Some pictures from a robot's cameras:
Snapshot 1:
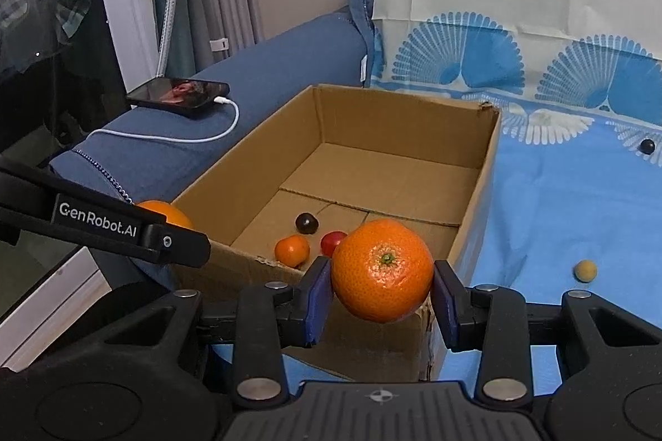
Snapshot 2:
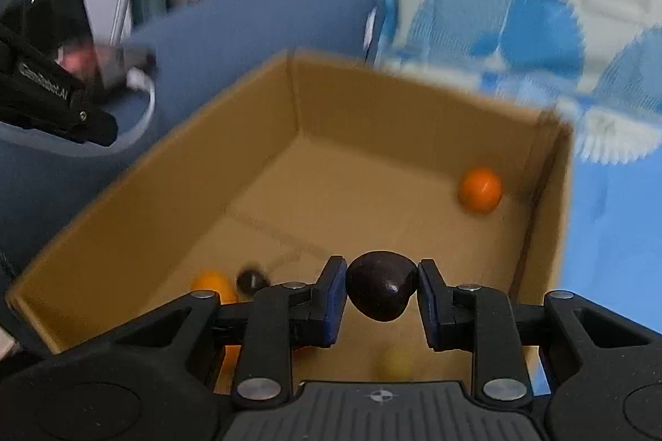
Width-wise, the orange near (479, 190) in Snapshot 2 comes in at 41 millimeters.
